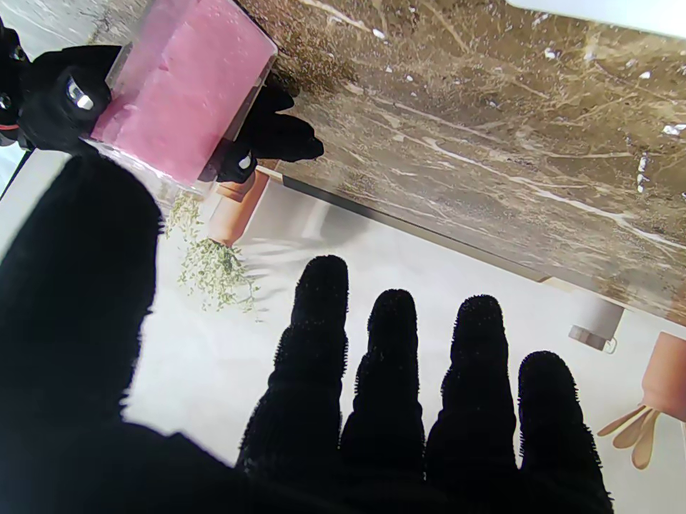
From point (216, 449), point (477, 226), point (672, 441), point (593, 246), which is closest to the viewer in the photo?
point (593, 246)

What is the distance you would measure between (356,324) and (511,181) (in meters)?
0.434

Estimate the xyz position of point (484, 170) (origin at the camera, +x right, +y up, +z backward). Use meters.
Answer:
(0.102, 0.062, -0.277)

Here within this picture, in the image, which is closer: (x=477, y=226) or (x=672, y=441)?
(x=477, y=226)

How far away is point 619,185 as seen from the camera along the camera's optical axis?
0.701ft

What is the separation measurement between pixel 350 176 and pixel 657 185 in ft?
1.016

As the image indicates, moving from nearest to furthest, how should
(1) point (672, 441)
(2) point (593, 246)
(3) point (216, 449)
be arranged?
1. (2) point (593, 246)
2. (1) point (672, 441)
3. (3) point (216, 449)

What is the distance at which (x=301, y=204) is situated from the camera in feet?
2.411

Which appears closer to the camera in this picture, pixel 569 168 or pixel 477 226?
pixel 569 168

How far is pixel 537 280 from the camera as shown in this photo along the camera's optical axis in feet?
1.810

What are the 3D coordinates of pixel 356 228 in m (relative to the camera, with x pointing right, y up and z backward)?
(0.026, 0.050, -0.679)

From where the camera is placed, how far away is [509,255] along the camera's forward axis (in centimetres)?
45.9

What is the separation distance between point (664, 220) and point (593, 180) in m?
0.051

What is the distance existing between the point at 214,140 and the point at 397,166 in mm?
168

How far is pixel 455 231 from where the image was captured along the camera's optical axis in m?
0.475

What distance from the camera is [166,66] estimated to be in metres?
0.214

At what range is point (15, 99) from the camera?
0.847ft

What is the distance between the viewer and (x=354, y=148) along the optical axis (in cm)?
36.1

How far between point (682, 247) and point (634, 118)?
139mm

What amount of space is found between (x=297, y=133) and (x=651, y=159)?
0.219m

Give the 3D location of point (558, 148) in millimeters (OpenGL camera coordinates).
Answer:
(117, 59, -208)

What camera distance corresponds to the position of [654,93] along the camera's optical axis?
14.6 cm

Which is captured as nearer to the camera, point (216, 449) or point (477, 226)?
point (477, 226)
